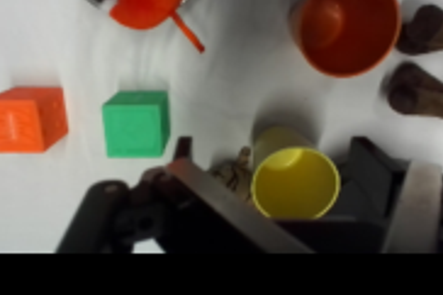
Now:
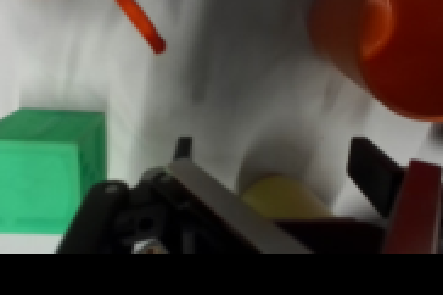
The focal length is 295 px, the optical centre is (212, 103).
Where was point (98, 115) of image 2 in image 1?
[164, 92]
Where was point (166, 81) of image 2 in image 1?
[203, 69]
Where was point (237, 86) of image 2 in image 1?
[247, 68]
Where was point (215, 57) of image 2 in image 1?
[232, 51]
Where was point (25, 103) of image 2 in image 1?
[121, 88]
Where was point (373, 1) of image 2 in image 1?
[328, 8]
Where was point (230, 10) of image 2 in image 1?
[238, 23]
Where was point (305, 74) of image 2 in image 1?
[289, 57]
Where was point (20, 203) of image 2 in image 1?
[129, 140]
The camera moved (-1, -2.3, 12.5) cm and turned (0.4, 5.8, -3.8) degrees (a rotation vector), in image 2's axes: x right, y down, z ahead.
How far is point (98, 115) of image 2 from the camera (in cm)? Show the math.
Match in image 1: (164, 92)
Lens distortion: small
Without the rotation = (164, 92) rotated by (-0.4, -5.8, 3.8) degrees = (134, 90)
Disparity in x = 134 - 98 = 36 px
Pixels from centre = 134 - 212 = -78 px
Depth = (focal length * move right - pixels from centre * move ahead) / disparity = (295 * (-1) - (-78) * 12.5) / 36 = (-295 - (-975)) / 36 = 680 / 36 = 18.9 cm
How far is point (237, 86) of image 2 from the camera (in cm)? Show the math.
Match in image 1: (247, 68)
Lens distortion: small
Without the rotation = (247, 68) rotated by (-0.4, -5.8, 3.8) degrees = (219, 72)
Disparity in x = 219 - 237 = -18 px
Pixels from centre = 219 - 212 = 7 px
Depth = (focal length * move right - pixels from centre * move ahead) / disparity = (295 * (-1) - 7 * 12.5) / (-18) = (-295 - 87.5) / (-18) = -382.5 / (-18) = 21.2 cm
